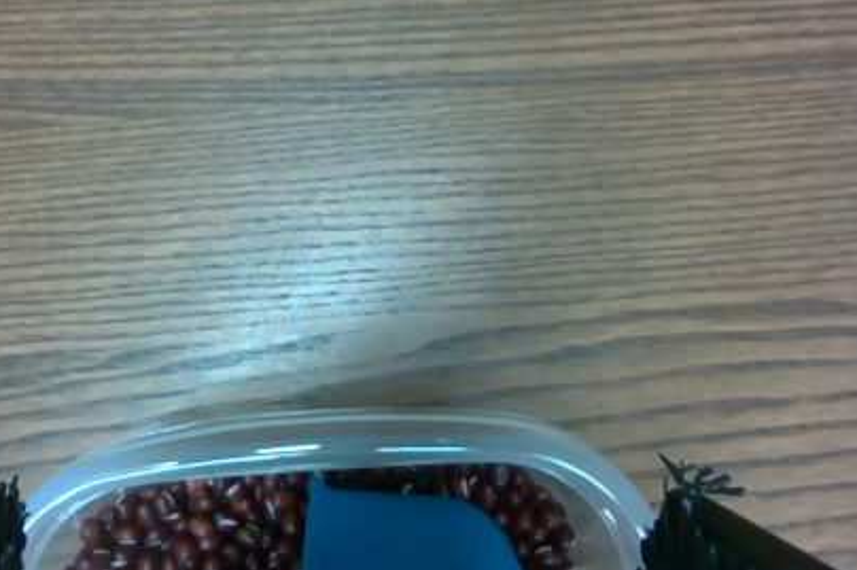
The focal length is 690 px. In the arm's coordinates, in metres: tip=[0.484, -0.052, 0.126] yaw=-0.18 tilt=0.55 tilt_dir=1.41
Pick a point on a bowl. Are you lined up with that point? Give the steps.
Bowl: pixel (302, 441)
Where the gripper would land: (344, 458)
Error right in the image: about -0.009 m
Error up in the image: about 0.003 m
Image right, in the arm's axes = (cos(yaw), sin(yaw)) = (cos(-0.18), sin(-0.18)) = (0.984, -0.179)
Image up, in the arm's axes = (-sin(yaw), cos(yaw)) = (0.179, 0.984)
Move = error right * image right + error up * image up = -0.009 * (0.984, -0.179) + 0.003 * (0.179, 0.984) = (-0.008, 0.005) m
New position = tip + move = (0.484, -0.052) + (-0.008, 0.005) = (0.476, -0.047) m
Distance to move = sqrt((-0.008)^2 + 0.005^2) = 0.009 m
Lined up (within 0.02 m)? 0.009 < 0.02, so yes
